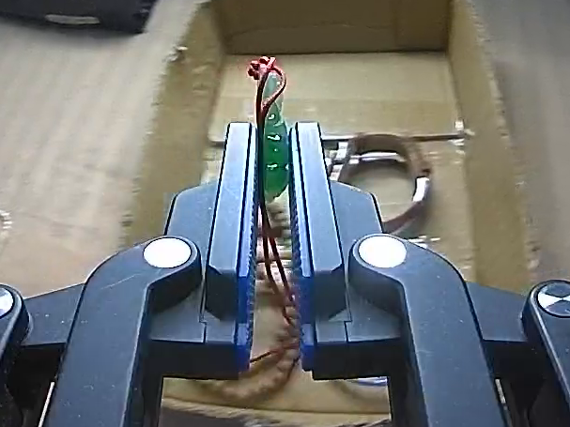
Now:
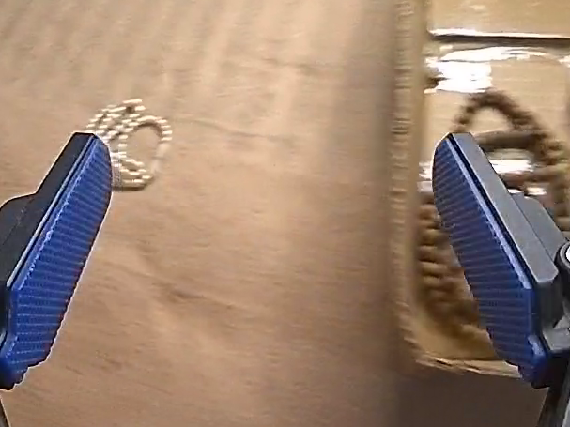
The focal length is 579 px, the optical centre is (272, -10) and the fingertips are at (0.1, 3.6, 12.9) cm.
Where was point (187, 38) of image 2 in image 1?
[30, 149]
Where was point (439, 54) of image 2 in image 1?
[217, 158]
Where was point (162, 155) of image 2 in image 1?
[3, 240]
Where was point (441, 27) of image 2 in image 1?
[220, 135]
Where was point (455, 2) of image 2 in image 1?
[236, 113]
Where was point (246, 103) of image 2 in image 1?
[67, 200]
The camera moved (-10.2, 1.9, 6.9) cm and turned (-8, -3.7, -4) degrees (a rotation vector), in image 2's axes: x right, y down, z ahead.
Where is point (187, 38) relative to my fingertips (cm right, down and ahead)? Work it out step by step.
Same point in image 1: (30, 149)
Lens distortion: too large to triangulate
Depth by eye: about 31.7 cm
Right of the camera = (x - centre x) * depth / focal length = (187 - 272) * 31.7 / 579 = -4.7 cm
Down from the camera = (y - centre y) * depth / focal length = (38 - (-10)) * 31.7 / 579 = 2.6 cm
From the fingertips = (right, down, depth) - fingertips = (-4.7, 2.6, 31.7) - (0.1, 3.6, 12.9) = (-4.8, -1.0, 18.8) cm
Between the fingers? no
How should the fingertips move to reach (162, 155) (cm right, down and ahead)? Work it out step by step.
Same point in image 1: (3, 240)
Lens distortion: too large to triangulate
Depth by eye: about 26.6 cm
Right of the camera: about -5.3 cm
Down from the camera: about 7.9 cm
From the fingertips = (right, down, depth) - fingertips = (-5.3, 7.9, 26.6) - (0.1, 3.6, 12.9) = (-5.4, 4.3, 13.7) cm
Between the fingers? no
